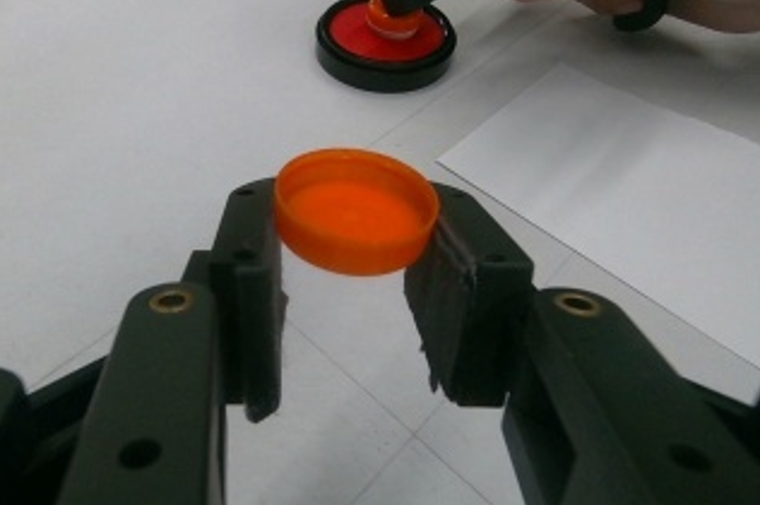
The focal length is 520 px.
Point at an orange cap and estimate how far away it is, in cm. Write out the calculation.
Location: (354, 210)
Edge pixels: (275, 212), (438, 212)
Size in the image = 438 − 275 = 163 px
Actual size ≈ 3.2 cm
Distance = focal length × actual size ÷ size in the image = 520 × 3.2 ÷ 163 = 10.2 cm
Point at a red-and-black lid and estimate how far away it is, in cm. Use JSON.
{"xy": [386, 44], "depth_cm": 24.7}
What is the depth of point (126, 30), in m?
0.271
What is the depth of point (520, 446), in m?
0.081
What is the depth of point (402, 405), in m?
0.157
